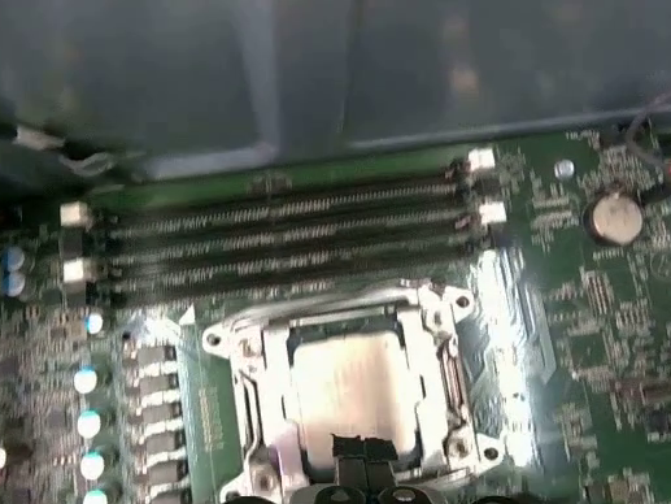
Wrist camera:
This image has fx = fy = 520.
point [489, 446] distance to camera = 188 millimetres.
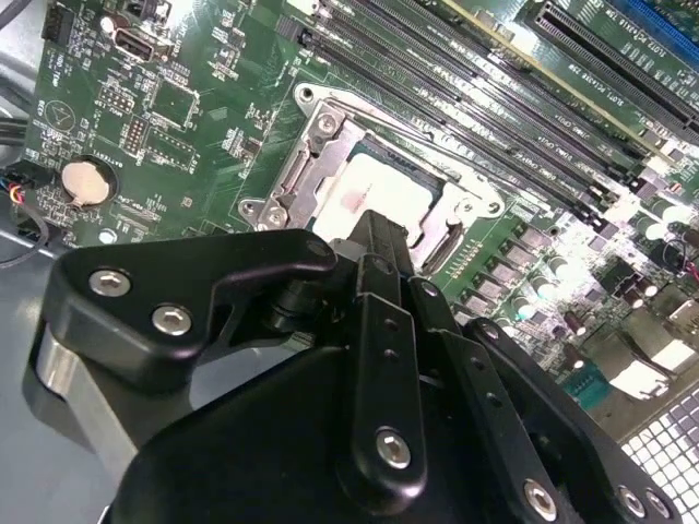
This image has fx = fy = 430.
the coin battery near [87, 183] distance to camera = 186 millimetres.
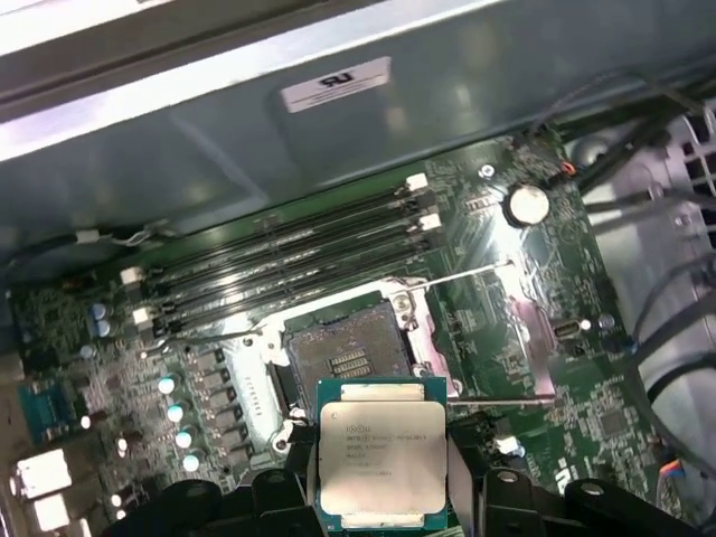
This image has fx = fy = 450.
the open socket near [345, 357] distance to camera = 229 millimetres.
